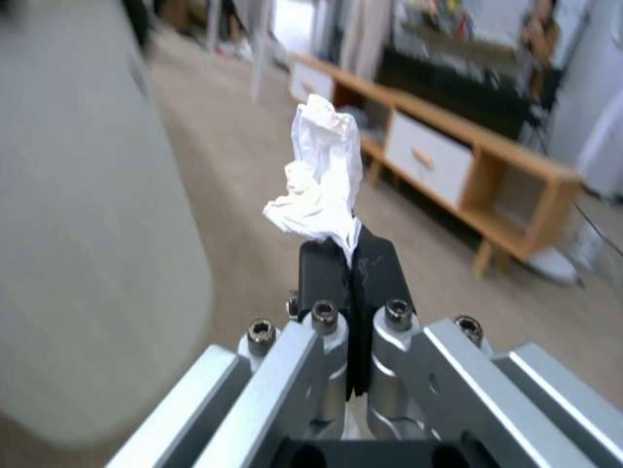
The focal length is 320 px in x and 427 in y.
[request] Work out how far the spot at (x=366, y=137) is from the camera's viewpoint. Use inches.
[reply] 73.0 in
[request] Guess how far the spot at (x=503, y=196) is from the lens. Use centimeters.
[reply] 147.2 cm
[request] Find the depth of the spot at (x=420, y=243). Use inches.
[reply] 56.9 in
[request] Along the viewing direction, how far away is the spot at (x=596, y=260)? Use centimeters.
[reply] 184.3 cm
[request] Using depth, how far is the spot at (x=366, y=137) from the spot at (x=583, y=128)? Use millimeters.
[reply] 2886 mm
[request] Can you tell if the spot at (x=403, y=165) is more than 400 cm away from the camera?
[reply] No
